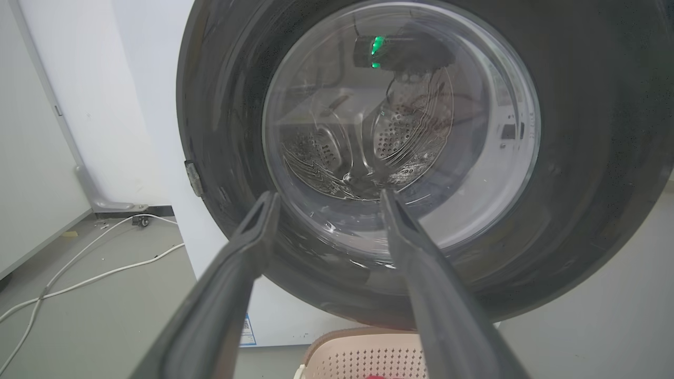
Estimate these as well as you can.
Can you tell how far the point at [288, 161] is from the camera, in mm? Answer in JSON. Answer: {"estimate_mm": 395}
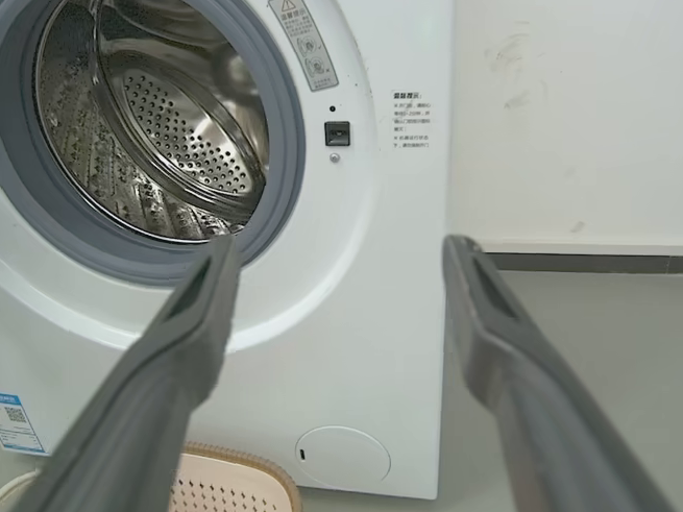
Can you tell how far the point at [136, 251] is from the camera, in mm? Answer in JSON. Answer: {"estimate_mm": 580}
